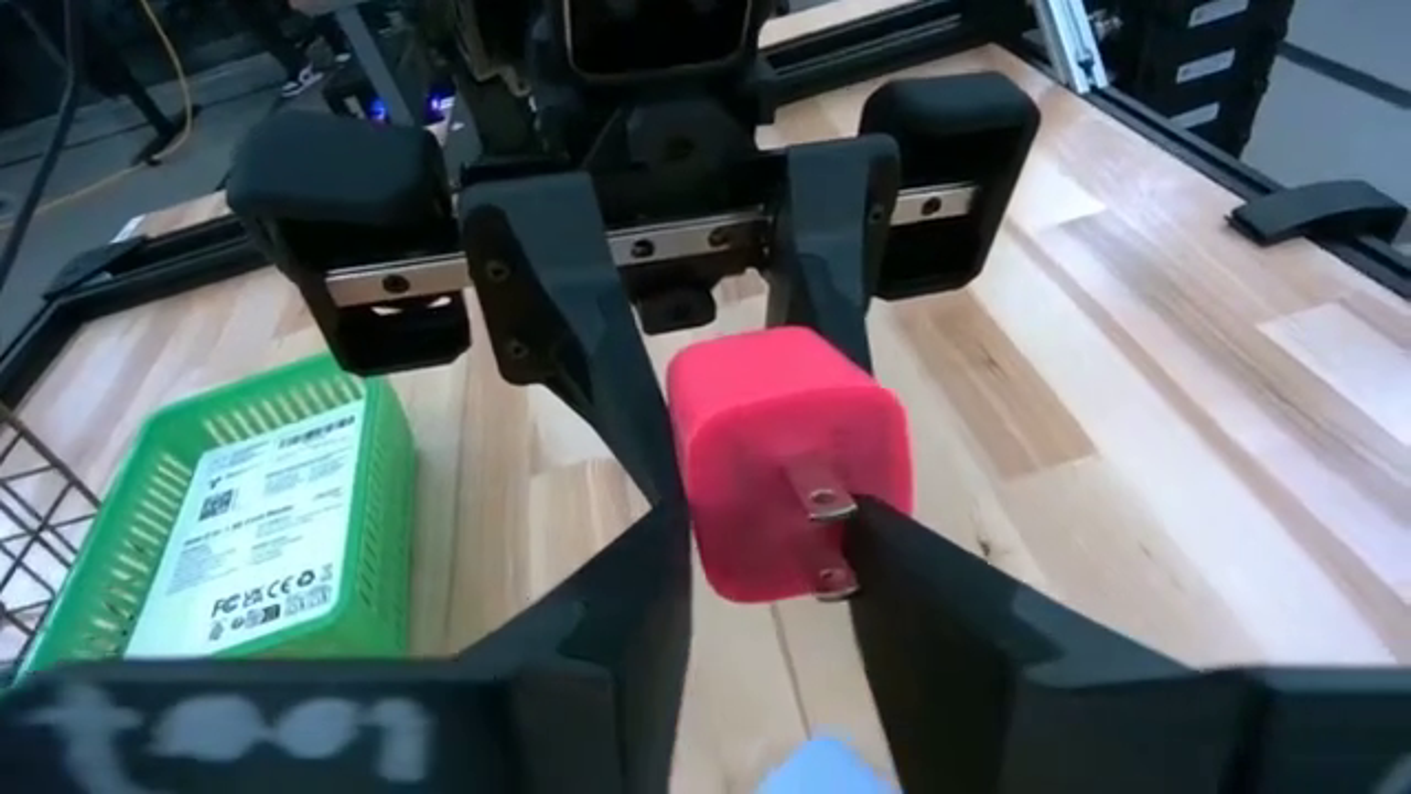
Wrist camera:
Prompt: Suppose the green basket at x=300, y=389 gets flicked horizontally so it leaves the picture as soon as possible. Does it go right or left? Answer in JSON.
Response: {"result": "left"}

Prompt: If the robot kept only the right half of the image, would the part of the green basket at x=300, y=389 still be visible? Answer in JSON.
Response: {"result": "no"}

